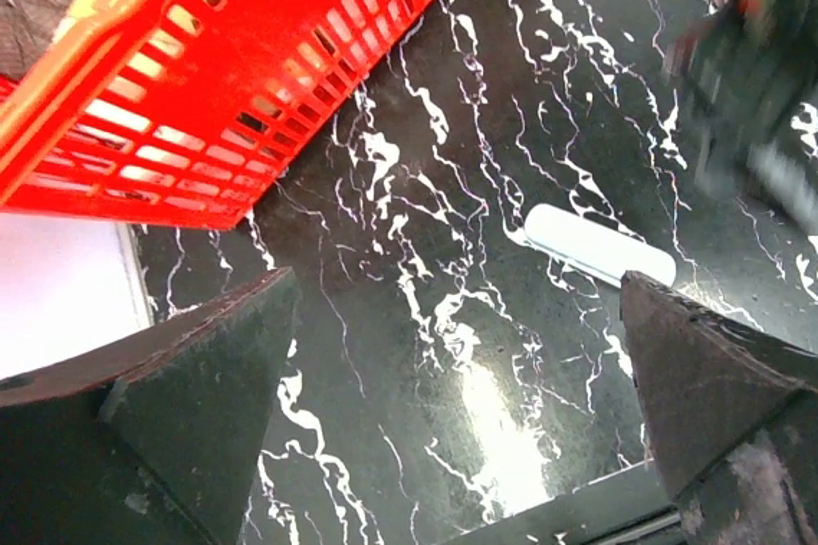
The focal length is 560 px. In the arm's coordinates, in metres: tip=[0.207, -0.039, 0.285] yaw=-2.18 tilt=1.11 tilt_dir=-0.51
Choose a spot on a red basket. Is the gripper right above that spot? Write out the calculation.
Red basket: at (177, 143)
Going straight down, the gripper lands at: (529, 321)
Error right in the image ≈ -0.203 m
Error up in the image ≈ 0.100 m
Image right, in the arm's axes = (cos(yaw), sin(yaw)) = (cos(-2.18), sin(-2.18)) = (-0.572, -0.820)
Image up, in the arm's axes = (-sin(yaw), cos(yaw)) = (0.820, -0.572)
Move = error right × image right + error up × image up = -0.203 × (-0.572, -0.820) + 0.100 × (0.820, -0.572) = (0.198, 0.109) m
Goal = tip + move = (0.207, -0.039) + (0.198, 0.109) = (0.405, 0.070) m
Length of the move = √(0.198² + 0.109²) = 0.226 m
Lined up (within 0.02 m)? 0.226 ≥ 0.02, so no
